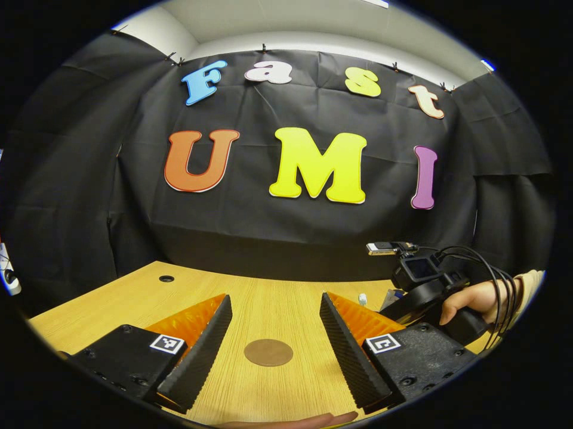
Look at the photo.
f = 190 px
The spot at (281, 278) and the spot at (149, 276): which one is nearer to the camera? The spot at (149, 276).
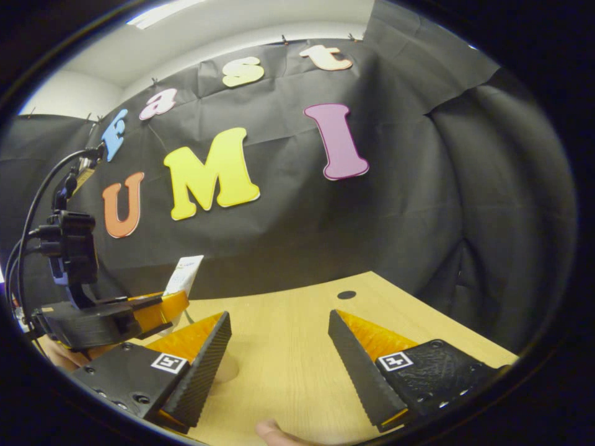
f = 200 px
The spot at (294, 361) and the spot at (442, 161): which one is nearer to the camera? The spot at (294, 361).
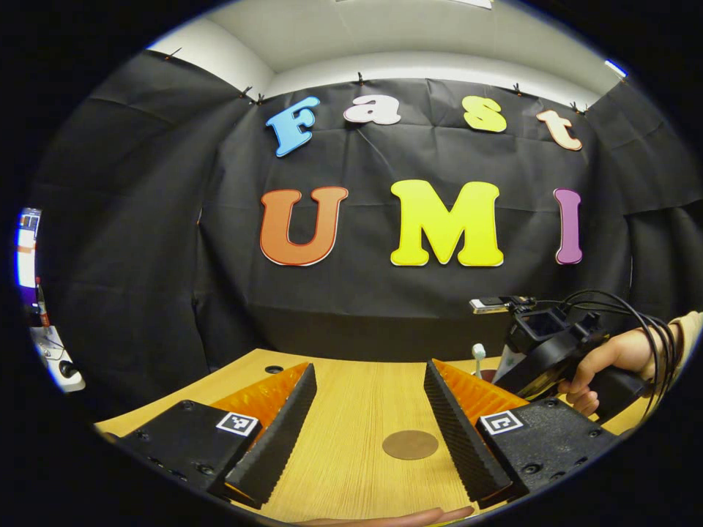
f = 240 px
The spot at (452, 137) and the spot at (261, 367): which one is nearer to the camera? The spot at (261, 367).
